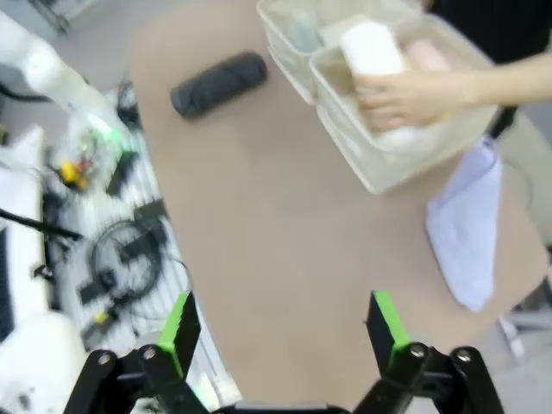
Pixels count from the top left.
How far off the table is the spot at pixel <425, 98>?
around 18.4 cm
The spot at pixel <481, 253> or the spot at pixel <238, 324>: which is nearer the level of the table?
the spot at pixel <238, 324>
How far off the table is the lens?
around 50.8 cm
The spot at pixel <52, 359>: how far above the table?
around 22.1 cm
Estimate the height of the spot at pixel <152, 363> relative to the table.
around 42.2 cm
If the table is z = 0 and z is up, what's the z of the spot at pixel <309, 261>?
around 0.0 cm
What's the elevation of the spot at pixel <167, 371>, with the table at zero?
around 42.3 cm
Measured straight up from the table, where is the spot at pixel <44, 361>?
around 23.2 cm
